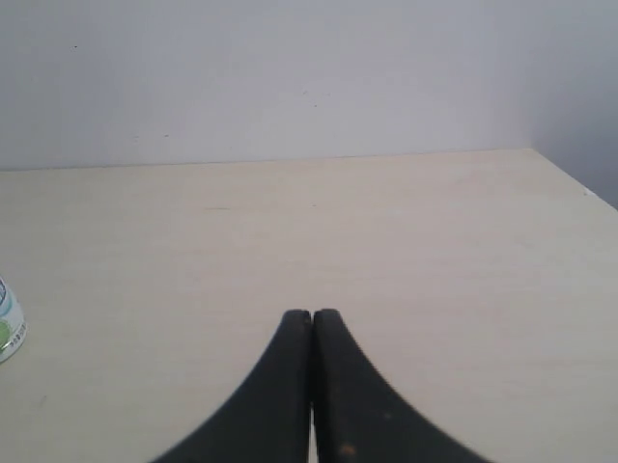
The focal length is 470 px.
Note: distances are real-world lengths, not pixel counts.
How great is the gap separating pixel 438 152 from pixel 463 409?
0.479m

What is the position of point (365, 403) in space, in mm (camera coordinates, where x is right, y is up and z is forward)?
(9, -30, 76)

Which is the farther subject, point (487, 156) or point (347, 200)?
point (487, 156)

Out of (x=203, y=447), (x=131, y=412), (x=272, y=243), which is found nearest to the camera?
(x=203, y=447)

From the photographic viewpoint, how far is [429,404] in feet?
1.095

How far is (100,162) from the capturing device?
0.683 meters

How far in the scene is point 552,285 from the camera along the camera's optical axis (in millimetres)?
451

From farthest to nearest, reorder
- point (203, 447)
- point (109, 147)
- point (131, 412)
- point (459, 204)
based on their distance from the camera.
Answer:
point (109, 147) → point (459, 204) → point (131, 412) → point (203, 447)

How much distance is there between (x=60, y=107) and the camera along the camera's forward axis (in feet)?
2.082

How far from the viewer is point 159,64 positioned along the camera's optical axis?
0.619 meters

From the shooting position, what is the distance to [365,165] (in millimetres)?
684

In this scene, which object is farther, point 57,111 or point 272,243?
point 57,111

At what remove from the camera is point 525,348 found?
0.381 meters

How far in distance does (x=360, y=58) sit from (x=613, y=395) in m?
0.481

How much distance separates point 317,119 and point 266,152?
0.294ft

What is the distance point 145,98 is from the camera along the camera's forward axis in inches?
25.28

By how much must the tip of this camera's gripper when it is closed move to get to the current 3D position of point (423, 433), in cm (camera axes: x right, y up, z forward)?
(1.5, 0.2, -5.2)

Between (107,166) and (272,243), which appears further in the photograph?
(107,166)

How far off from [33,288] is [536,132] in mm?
709

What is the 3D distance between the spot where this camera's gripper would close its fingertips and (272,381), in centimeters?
3.8

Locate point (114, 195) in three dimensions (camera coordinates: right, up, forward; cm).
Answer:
(-23.6, 2.1, 58.4)

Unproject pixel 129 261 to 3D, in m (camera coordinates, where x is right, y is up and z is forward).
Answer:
(-0.174, -0.049, 0.467)

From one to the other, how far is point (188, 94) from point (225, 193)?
15.5 centimetres

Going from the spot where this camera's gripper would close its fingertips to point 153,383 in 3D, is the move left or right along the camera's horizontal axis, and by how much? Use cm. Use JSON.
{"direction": "left", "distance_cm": 11.3}

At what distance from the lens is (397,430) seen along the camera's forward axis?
68 mm

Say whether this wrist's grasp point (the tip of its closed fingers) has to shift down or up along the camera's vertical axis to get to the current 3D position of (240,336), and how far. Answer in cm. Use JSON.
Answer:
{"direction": "down", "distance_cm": 6.7}

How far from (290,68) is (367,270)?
0.319 m
